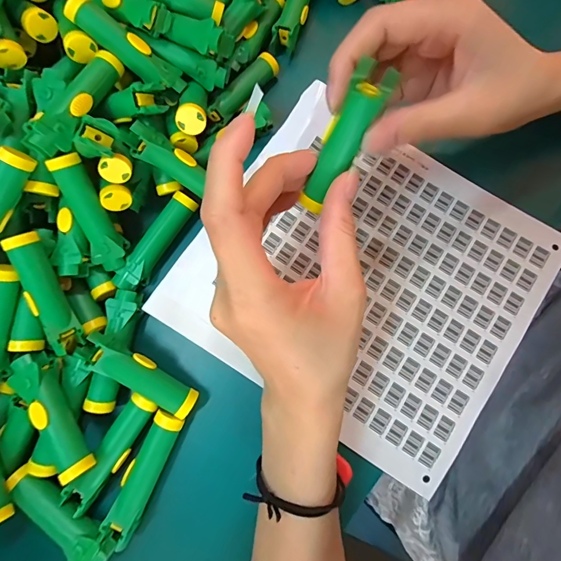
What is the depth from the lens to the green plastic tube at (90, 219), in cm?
24.7
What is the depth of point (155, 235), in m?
0.262
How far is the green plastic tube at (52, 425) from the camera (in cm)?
22.7
